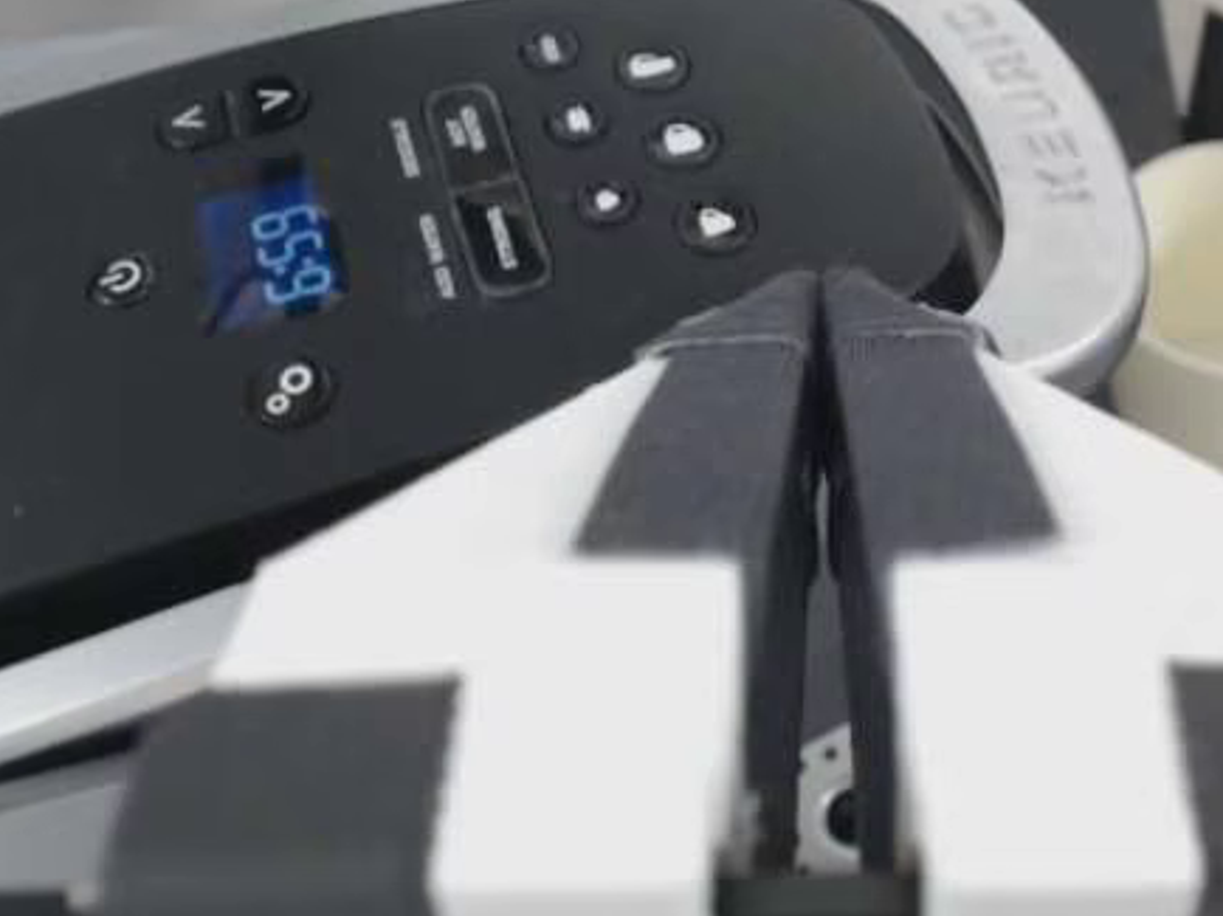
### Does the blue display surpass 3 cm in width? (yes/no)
no

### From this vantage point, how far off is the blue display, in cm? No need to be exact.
24 cm

